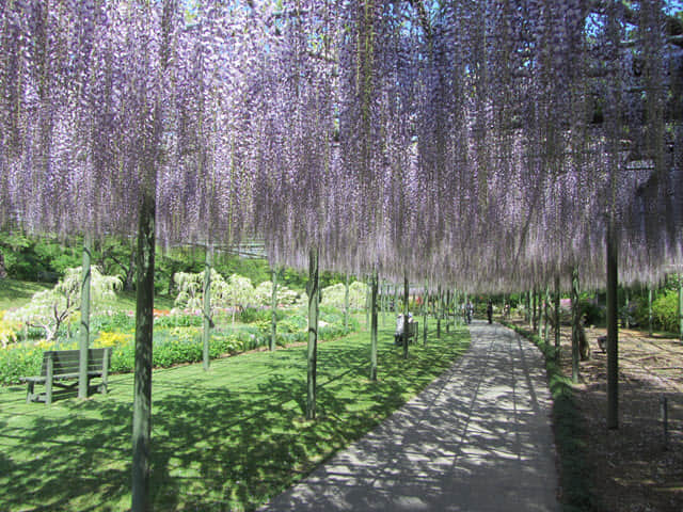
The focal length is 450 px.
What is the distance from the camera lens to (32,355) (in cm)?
823

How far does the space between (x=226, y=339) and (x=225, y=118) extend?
383 inches

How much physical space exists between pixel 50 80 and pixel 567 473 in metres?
4.65

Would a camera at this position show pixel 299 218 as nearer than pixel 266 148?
No

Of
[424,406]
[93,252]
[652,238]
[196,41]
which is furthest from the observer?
[93,252]

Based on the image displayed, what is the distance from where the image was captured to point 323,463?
4.08 metres

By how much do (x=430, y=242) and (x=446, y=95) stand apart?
15.3 ft

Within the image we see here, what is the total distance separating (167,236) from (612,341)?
7.20 m

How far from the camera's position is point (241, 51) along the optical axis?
3.43m

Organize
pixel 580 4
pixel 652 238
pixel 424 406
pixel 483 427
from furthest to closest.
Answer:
pixel 652 238
pixel 424 406
pixel 483 427
pixel 580 4

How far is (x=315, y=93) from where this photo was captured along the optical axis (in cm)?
348

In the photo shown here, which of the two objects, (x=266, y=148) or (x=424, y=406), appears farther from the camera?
(x=424, y=406)

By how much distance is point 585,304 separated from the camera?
23297 millimetres

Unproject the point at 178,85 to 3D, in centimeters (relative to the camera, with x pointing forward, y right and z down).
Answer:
(302, -110, -115)

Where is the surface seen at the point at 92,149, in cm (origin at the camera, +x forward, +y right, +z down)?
(311, -173, -74)

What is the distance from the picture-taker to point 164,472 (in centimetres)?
379

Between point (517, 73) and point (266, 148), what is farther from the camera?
point (266, 148)

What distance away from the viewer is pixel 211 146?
3.85m

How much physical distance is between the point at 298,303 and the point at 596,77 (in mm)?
26670

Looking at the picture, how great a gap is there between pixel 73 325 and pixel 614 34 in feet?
51.9

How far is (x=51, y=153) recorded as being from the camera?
14.6 ft

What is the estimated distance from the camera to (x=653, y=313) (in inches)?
746

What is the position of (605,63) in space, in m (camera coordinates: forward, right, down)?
(2.64, 1.56, -1.14)
